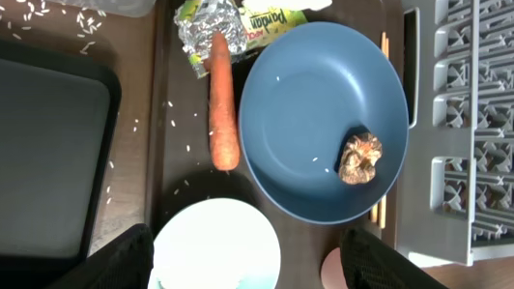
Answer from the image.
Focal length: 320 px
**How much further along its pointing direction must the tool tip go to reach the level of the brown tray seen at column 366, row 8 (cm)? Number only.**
35.0

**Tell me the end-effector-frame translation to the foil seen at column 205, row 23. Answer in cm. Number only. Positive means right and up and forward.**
[-4.2, 3.2, 24.1]

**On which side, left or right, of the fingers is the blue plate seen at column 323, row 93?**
right

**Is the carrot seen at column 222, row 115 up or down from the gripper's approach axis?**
down

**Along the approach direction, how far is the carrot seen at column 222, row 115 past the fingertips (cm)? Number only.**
19.9

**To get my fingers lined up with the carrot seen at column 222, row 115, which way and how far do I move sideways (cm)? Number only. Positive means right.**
-2.5

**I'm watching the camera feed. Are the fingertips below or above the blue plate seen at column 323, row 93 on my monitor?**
below

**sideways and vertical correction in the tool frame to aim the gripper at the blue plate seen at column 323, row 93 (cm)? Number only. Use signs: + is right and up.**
[8.5, -4.9]

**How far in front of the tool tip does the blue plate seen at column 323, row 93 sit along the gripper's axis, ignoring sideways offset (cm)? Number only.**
27.5

